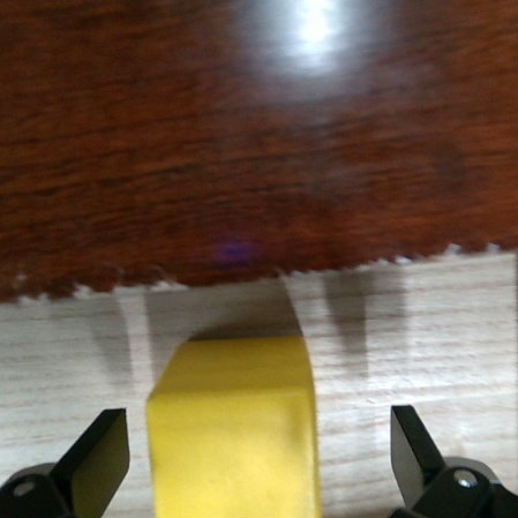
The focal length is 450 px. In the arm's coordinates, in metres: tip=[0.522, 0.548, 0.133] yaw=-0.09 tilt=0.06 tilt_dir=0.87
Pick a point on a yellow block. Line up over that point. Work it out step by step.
Yellow block: at (231, 405)
Where the gripper would land: (259, 414)
Gap right in the picture ≈ -0.007 m
Gap up in the picture ≈ 0.018 m
Picture right, in the arm's axes = (cos(yaw), sin(yaw)) = (cos(-0.09), sin(-0.09)) = (0.996, -0.090)
Picture up, in the arm's axes = (-sin(yaw), cos(yaw)) = (0.090, 0.996)
Move = gap right * picture right + gap up * picture up = -0.007 * (0.996, -0.090) + 0.018 * (0.090, 0.996) = (-0.005, 0.019) m
Goal = tip + move = (0.522, 0.548) + (-0.005, 0.019) = (0.517, 0.567) m
Distance to move = sqrt((-0.005)^2 + 0.019^2) = 0.01965 m
Lined up before the move (within 0.02 m)? 0.01965 < 0.02, so yes
